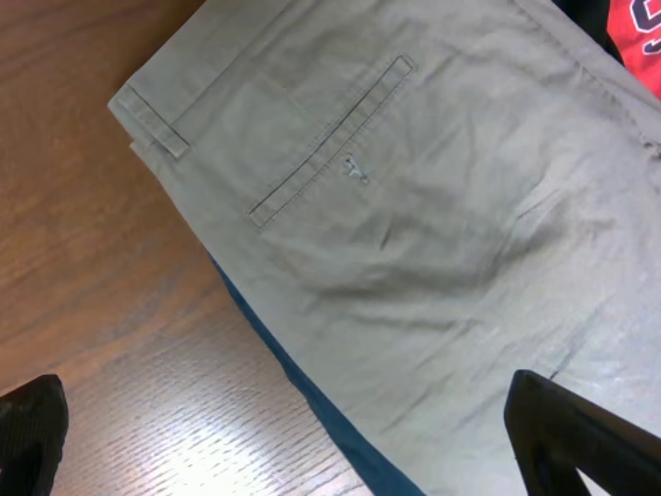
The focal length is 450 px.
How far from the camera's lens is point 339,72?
0.271 meters

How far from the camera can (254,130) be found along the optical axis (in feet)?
0.865

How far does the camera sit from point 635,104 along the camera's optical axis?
11.67 inches

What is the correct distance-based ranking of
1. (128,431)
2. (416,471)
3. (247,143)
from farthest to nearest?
(416,471)
(128,431)
(247,143)

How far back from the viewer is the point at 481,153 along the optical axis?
29.0 centimetres

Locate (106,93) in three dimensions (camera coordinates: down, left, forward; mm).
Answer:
(-98, 142, 268)

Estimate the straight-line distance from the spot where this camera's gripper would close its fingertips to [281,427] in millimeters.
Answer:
233

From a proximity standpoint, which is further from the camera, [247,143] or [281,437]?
[281,437]

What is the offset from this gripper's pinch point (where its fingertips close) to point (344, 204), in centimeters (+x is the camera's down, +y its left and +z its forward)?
(-6.1, -1.9, 18.6)

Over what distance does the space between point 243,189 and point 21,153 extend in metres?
0.142

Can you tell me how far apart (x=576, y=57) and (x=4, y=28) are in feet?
1.148

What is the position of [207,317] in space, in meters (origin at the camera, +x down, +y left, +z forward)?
(0.046, 0.083, 0.292)

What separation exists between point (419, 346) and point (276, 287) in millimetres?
101

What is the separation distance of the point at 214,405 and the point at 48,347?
0.374 ft

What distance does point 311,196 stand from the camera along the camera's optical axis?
27.5 centimetres

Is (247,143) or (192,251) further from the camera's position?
(192,251)

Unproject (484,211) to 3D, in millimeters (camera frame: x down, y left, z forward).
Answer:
(-23, -97, 296)

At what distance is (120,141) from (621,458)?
28.7cm

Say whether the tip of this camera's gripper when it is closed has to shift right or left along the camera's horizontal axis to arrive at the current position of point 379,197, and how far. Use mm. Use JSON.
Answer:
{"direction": "right", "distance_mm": 40}

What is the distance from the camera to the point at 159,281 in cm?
28.3

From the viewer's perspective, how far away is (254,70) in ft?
0.856

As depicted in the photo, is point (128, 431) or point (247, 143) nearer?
point (247, 143)

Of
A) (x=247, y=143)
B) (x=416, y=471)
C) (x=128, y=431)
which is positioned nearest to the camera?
(x=247, y=143)

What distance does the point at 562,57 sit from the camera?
11.18 inches

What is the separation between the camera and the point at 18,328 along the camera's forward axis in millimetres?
264

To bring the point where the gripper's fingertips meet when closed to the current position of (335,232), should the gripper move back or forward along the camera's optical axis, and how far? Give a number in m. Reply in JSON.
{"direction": "forward", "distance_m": 0.186}

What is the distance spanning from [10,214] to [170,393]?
0.154 m
